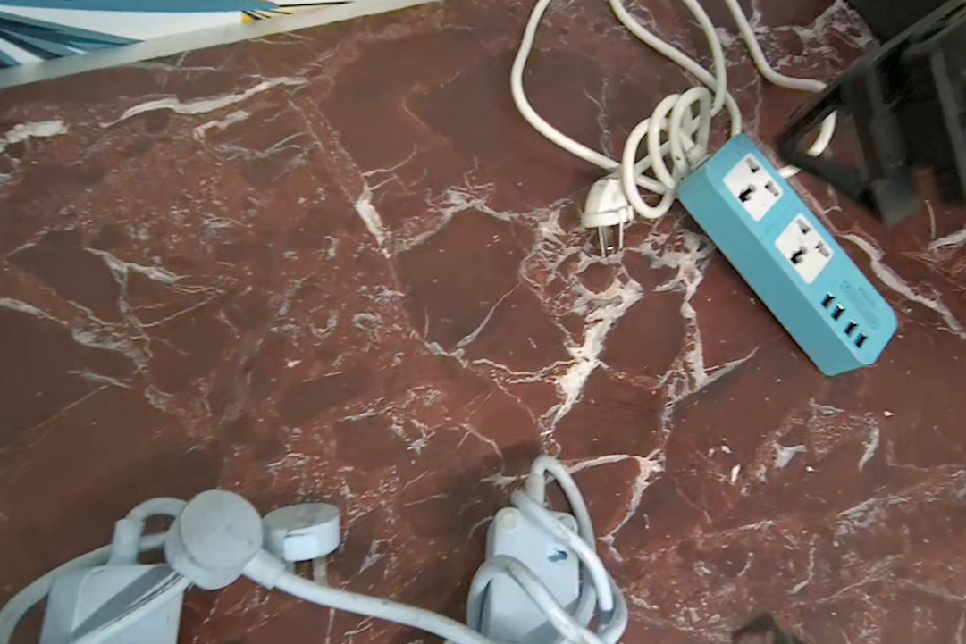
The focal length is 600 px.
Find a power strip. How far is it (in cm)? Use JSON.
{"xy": [743, 204], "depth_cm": 38.3}
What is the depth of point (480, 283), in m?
0.39
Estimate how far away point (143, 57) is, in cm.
41.7
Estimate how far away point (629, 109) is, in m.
0.47
